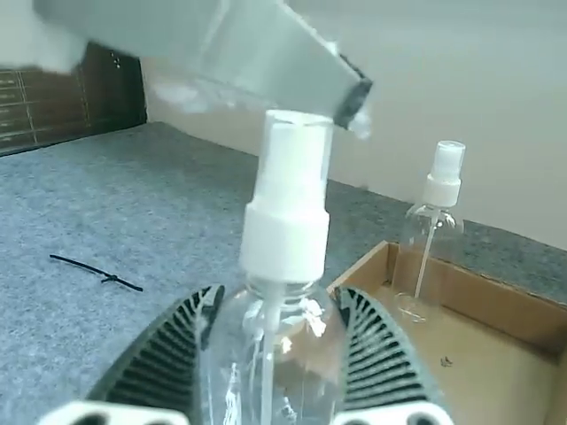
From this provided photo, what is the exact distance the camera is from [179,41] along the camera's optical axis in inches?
3.10

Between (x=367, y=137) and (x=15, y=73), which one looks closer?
(x=367, y=137)

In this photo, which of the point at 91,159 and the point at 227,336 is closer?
the point at 227,336

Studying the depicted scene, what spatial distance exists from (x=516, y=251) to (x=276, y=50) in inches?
15.84

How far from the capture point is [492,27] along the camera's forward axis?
0.378 meters

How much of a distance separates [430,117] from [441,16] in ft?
0.329

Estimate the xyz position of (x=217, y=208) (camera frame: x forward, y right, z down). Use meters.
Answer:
(0.464, -0.089, -0.005)

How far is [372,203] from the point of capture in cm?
49.1

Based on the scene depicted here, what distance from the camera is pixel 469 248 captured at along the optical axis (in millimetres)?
408

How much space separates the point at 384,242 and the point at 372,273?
0.030 meters

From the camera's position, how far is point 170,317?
3.94 inches

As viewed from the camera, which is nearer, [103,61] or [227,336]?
[227,336]

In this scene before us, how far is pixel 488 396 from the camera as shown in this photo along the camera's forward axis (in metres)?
0.253

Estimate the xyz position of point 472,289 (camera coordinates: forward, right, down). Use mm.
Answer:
(306, 136, 58)

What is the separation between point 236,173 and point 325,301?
0.463 metres

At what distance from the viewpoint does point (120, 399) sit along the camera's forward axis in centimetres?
7.6

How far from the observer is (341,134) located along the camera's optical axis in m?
0.516

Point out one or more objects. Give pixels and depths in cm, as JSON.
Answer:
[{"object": "capped bottle", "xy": [270, 363], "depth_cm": 10.1}]
